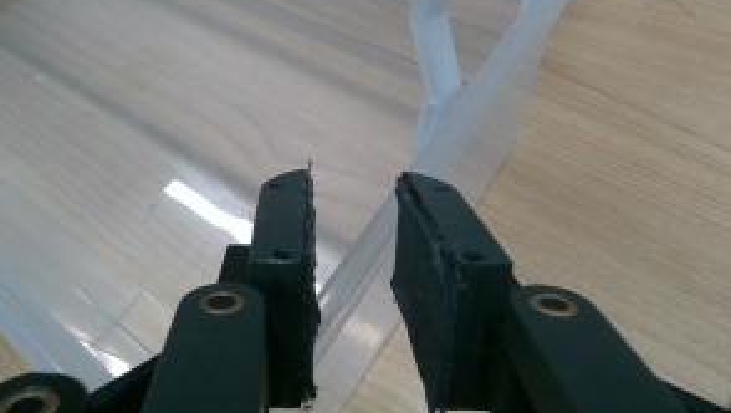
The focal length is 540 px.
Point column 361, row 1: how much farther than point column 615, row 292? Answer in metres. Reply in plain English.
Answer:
Depth difference is 0.082 m.
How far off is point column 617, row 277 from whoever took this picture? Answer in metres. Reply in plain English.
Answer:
Looks like 0.206 m.
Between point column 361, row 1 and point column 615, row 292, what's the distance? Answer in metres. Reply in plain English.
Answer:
Somewhere around 0.186 m.
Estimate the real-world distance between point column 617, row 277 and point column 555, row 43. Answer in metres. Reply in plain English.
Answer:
The distance is about 0.116 m.
